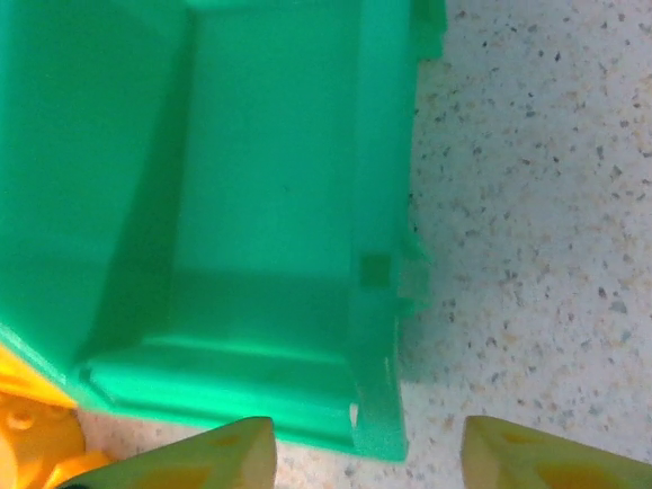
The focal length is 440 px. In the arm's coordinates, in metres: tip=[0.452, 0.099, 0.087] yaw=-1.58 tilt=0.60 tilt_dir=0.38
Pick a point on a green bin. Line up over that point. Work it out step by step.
Green bin: at (225, 169)
Spot straight below the gripper: (389, 416)
Error right in the picture ~ -0.079 m
Error up in the picture ~ 0.088 m
Picture right, in the arm's axes = (cos(yaw), sin(yaw)) = (cos(-1.58), sin(-1.58)) = (-0.009, -1.000)
Picture up, in the arm's axes = (-sin(yaw), cos(yaw)) = (1.000, -0.009)
Move = error right * picture right + error up * picture up = -0.079 * (-0.009, -1.000) + 0.088 * (1.000, -0.009) = (0.089, 0.078) m
Goal = tip + move = (0.452, 0.099) + (0.089, 0.078) = (0.541, 0.177) m
Distance to move = sqrt(0.089**2 + 0.078**2) = 0.118 m
Lined up before the move (within 0.02 m)? 0.118 >= 0.02, so no
